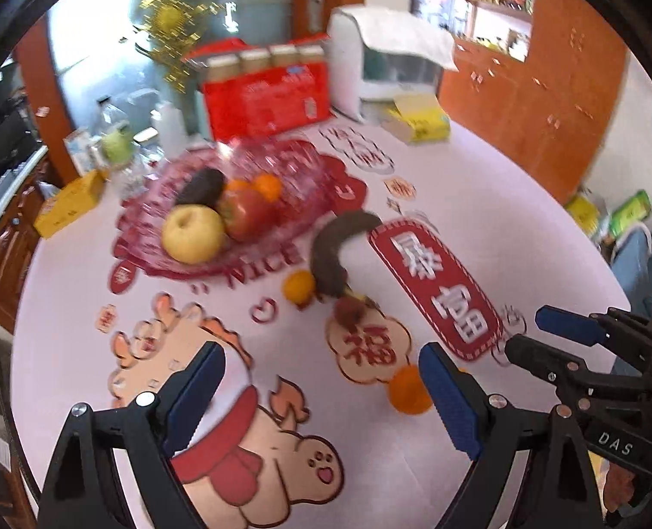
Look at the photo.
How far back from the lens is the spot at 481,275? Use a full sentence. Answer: The spot at 481,275 sits 30.4 cm from the camera.
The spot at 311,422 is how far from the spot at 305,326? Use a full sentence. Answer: As the crow flies, the spot at 305,326 to the spot at 311,422 is 9.5 cm.
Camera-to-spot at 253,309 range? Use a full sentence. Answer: The spot at 253,309 is at a depth of 26.7 cm.
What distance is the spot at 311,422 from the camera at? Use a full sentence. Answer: The camera sees the spot at 311,422 at a depth of 20.0 cm.
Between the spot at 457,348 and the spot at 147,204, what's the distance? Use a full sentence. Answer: A straight line from the spot at 457,348 to the spot at 147,204 would be 42.2 cm long.
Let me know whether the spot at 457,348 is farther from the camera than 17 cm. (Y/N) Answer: Y
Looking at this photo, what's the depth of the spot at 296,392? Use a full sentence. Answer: In camera coordinates, the spot at 296,392 has a depth of 21.7 cm.
